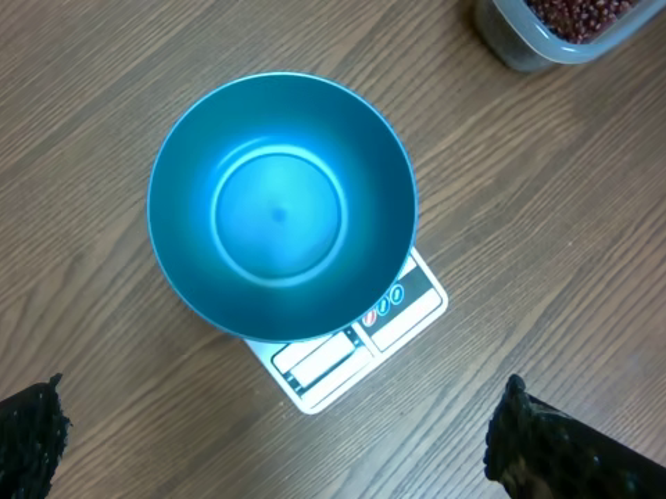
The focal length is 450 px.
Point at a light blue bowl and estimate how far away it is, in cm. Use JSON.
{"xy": [285, 198], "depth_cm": 34.3}
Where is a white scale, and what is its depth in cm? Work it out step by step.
Pixel: (318, 366)
Opposite edges: (276, 380), (442, 287)
Size in pixels = sqrt((442 - 276)**2 + (380 - 287)**2) = 190 px
Actual size ~ 15.5 cm
Depth = focal length * actual size / size in pixels = 450 * 15.5 / 190 = 36.7 cm
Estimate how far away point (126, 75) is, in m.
0.374
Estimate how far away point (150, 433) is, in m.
0.369
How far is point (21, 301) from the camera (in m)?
0.365
